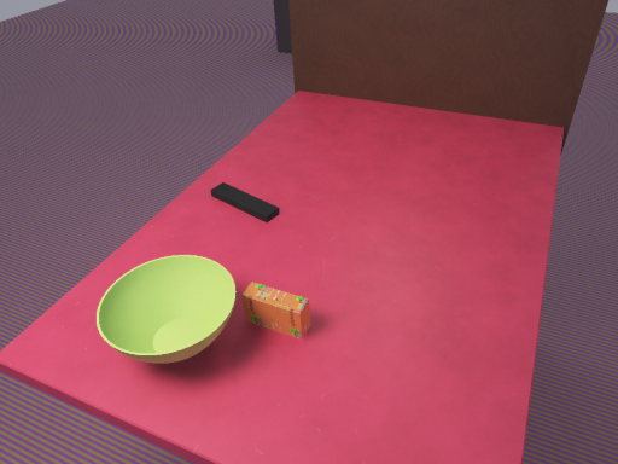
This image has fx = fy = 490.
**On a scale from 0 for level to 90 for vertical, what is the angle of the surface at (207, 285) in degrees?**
About 56°

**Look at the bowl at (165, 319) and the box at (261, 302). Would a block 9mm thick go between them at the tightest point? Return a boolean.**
True

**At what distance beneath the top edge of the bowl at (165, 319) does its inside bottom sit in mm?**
About 72mm

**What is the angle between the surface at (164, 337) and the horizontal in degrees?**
About 0°

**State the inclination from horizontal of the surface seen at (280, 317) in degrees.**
About 90°

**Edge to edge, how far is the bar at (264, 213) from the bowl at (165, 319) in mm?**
About 193mm

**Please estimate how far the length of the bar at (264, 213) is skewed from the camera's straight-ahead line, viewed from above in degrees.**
About 49°

